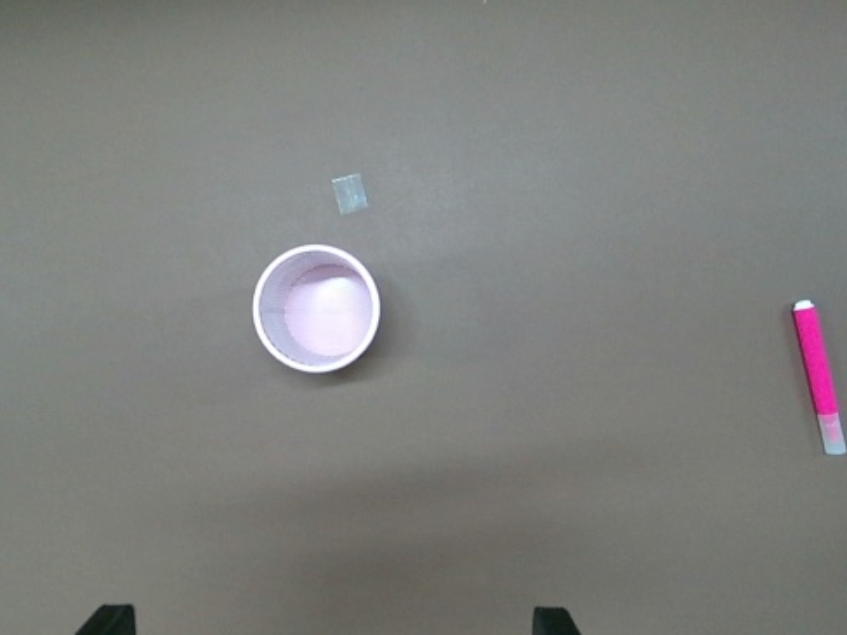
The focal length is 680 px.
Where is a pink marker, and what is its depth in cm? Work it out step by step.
Location: (818, 373)
Edge pixels: (802, 300), (836, 454)
Apparent size = √((836 − 802)² + (454 − 300)²) = 158 px
True size ≈ 13.4 cm
Distance from the camera = focal length × true size / apparent size = 680 × 13.4 / 158 = 57.7 cm
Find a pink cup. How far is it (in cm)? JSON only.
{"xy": [316, 307], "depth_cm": 54.5}
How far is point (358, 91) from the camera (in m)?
0.545
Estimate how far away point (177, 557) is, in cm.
58.9
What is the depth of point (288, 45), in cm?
54.4
